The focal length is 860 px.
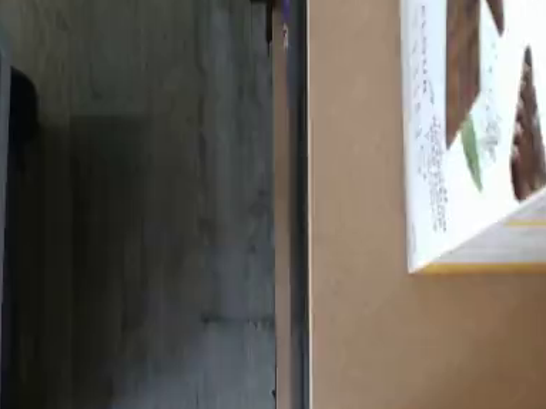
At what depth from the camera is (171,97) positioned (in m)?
1.020

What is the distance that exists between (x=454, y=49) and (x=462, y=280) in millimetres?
91

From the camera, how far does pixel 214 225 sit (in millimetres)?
991

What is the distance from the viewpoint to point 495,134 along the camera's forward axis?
0.494 feet

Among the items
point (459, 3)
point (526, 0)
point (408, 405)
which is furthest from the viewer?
point (408, 405)

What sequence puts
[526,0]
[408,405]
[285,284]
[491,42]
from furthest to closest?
[285,284]
[408,405]
[491,42]
[526,0]

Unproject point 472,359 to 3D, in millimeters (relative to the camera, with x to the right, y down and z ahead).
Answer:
(58, 45, 246)

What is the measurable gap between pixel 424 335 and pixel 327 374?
0.100 feet

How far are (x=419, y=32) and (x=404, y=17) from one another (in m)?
0.038

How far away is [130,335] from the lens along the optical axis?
96.3 cm

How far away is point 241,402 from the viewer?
3.116ft

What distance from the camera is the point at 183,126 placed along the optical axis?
1014 mm

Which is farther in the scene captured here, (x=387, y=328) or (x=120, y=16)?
(x=120, y=16)

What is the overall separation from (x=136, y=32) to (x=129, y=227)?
23.3 centimetres

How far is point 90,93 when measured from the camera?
101.9 cm

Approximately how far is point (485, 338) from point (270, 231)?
2.447 ft

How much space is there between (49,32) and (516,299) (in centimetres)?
88.2

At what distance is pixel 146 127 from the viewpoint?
3.321 feet

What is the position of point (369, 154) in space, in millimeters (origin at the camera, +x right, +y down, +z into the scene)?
(29, -15, 258)

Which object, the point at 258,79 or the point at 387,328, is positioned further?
the point at 258,79

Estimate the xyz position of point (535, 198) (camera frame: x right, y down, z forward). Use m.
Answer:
(0.041, -0.001, 0.135)

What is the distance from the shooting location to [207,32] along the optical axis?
1.037 meters

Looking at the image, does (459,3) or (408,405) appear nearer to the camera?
(459,3)
